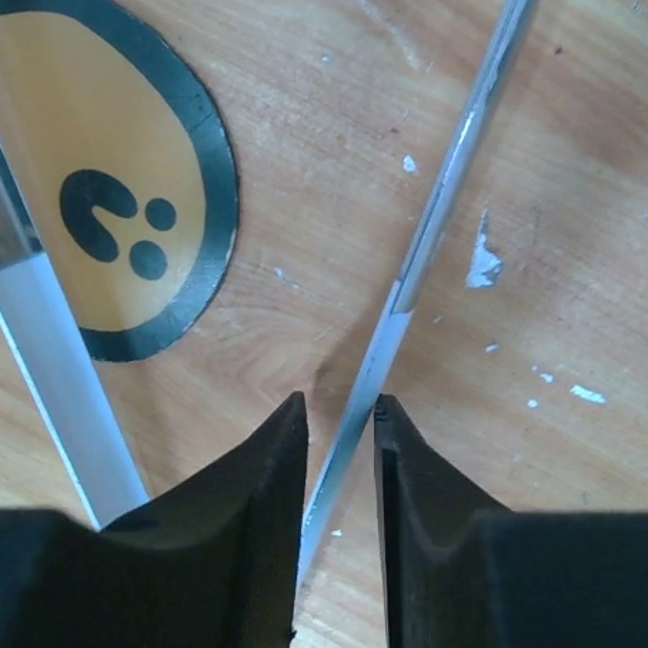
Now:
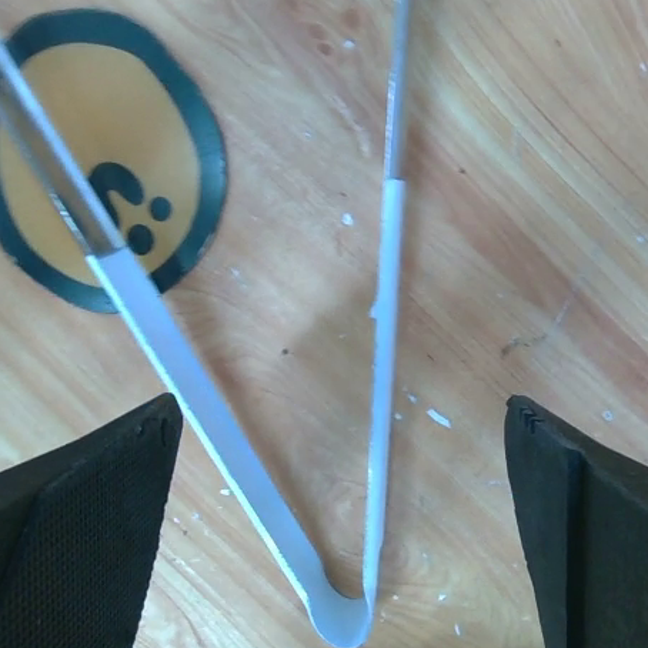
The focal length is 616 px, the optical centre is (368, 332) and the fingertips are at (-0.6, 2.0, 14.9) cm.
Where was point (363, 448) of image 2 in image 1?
[494, 451]
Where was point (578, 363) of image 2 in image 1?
out of view
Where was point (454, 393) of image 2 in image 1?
[603, 358]
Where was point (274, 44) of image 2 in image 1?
out of view
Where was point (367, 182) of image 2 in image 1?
[425, 104]
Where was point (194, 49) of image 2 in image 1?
out of view
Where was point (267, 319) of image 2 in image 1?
[334, 320]
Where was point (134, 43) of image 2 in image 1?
out of view
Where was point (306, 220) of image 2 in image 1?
[353, 180]
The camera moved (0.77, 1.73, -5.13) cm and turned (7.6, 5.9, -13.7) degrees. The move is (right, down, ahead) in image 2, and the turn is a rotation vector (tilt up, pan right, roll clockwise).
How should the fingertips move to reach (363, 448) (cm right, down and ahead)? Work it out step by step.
Same point in image 1: (494, 451)
Lens distortion: small
With the camera's turn undone = (494, 451) rotated by (-7.6, -5.9, 13.7) degrees = (391, 556)
Parallax in y = 556 - 448 = 108 px
Pixels from centre = 556 - 332 = 224 px
Depth = (focal length * move down - pixels from centre * move ahead) / parallax = (616 * 1.73 - 224 * (-5.13)) / 108 = (1065.68 - (-1149.12)) / 108 = 2214.8 / 108 = 20.5 cm
Right of the camera = (x - centre x) * depth / focal length = (363 - 368) * 20.5 / 616 = -0.2 cm
Down from the camera = (y - centre y) * depth / focal length = (448 - 332) * 20.5 / 616 = 3.9 cm
Offset = (right, down, depth) - fingertips = (-0.2, 3.9, 20.5) - (-0.6, 2.0, 14.9) = (0.4, 1.9, 5.6) cm
Between the fingers? no
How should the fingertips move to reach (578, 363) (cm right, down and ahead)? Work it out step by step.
Same point in image 1: out of view, so can't triangulate
Estimated depth ≈ 19.5 cm
Right of the camera = (x - centre x) * depth / focal length = (578 - 368) * 19.5 / 616 = 6.6 cm
Down from the camera = (y - centre y) * depth / focal length = (363 - 332) * 19.5 / 616 = 1.0 cm
Offset = (right, down, depth) - fingertips = (6.6, 1.0, 19.5) - (-0.6, 2.0, 14.9) = (7.2, -1.0, 4.6) cm
Between the fingers? no
